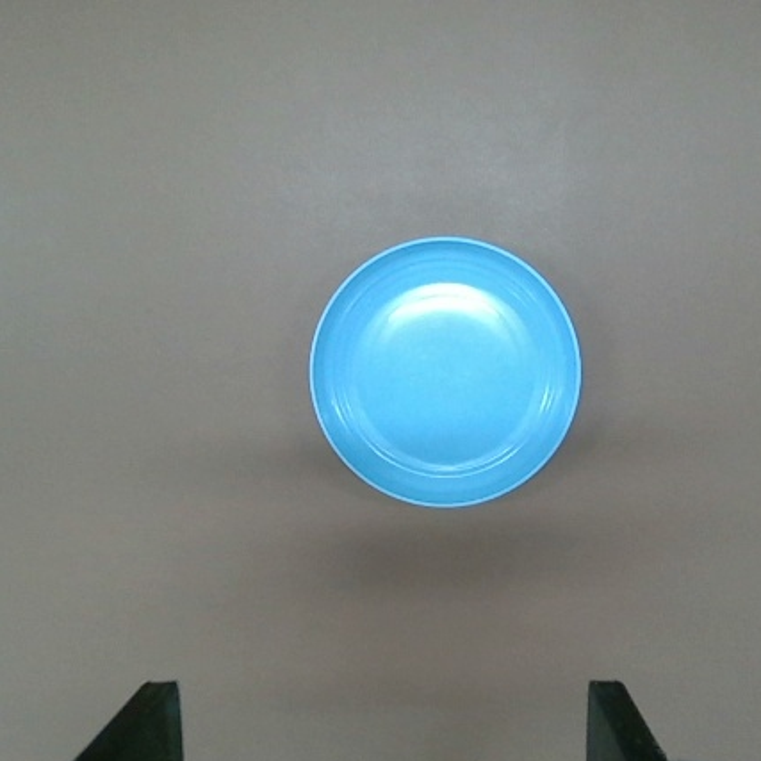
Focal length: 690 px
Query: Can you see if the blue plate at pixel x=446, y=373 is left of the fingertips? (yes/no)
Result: No.
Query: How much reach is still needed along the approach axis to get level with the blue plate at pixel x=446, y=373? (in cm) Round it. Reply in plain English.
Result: In the pointing direction, the distance still to close between the jaws and the blue plate at pixel x=446, y=373 is 37 centimeters.
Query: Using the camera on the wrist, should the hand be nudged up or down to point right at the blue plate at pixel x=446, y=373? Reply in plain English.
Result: For the fingers to point right at the blue plate at pixel x=446, y=373, the wrist-cam view says move up.
